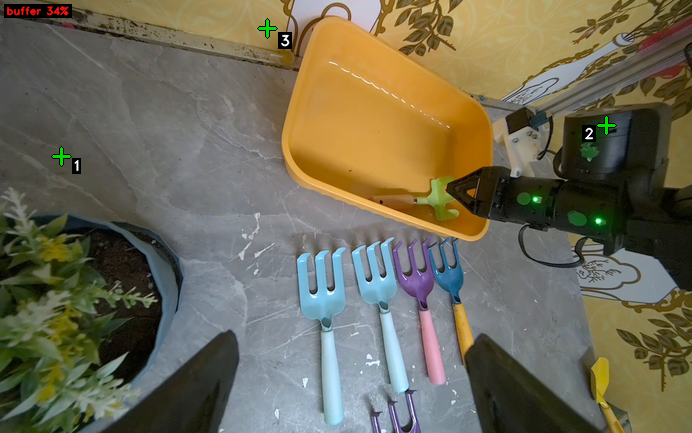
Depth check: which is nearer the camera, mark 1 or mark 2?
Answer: Mark 2
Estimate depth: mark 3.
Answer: 35.5cm
